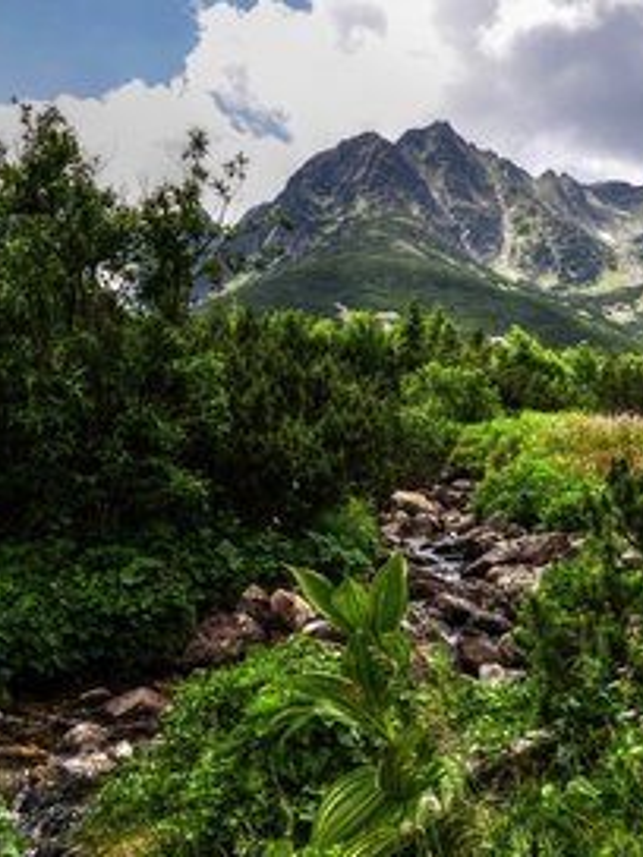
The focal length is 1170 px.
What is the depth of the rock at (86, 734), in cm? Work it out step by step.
Opposite edges: (63, 735), (110, 735)
True size ≈ 37.9 cm
Size in pixels = 110 - 63 = 47 px
Distance from the camera = focal length × true size / size in pixels = 1170 × 37.9 / 47 = 943.5 cm
